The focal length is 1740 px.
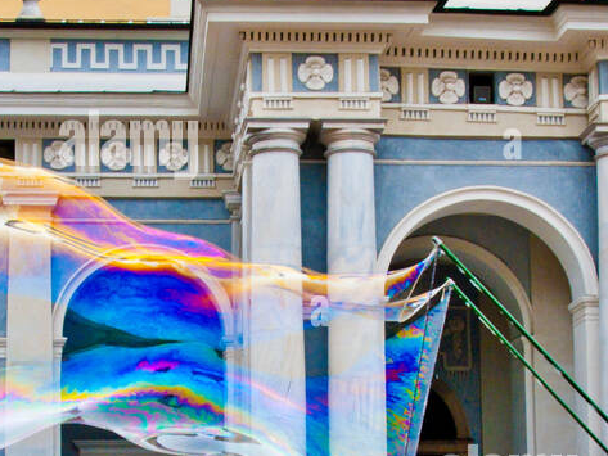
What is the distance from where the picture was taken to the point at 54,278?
28.4 m

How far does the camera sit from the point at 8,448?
2757cm

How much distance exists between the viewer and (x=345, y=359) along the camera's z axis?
24.5m

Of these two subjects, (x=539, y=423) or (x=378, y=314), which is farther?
(x=539, y=423)

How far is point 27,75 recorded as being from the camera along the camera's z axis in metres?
29.2

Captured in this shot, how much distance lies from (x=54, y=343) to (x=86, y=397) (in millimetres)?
10235

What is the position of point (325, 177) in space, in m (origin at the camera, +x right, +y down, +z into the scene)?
(0.32, -0.74, 25.75)

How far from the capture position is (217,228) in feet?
95.3

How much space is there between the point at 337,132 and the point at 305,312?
263 centimetres

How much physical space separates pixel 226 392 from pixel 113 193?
36.5 feet

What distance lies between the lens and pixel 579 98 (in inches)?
1055

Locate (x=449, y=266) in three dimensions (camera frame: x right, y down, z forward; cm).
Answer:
(232, 62, 2839)

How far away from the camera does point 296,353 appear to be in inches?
964

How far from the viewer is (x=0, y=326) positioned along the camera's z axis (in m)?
28.2

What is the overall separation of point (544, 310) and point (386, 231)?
10.8ft

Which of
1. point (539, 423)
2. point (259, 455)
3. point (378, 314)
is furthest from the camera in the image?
point (539, 423)

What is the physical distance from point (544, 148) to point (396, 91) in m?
2.39

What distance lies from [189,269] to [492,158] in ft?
26.9

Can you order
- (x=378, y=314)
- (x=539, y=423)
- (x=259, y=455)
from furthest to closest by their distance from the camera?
1. (x=539, y=423)
2. (x=378, y=314)
3. (x=259, y=455)

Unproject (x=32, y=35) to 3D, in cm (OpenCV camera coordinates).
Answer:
(-460, -328, 2937)

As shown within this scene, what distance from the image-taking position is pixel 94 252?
19.1 m

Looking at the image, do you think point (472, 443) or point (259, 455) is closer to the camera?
point (259, 455)

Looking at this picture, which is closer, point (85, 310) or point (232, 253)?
point (85, 310)
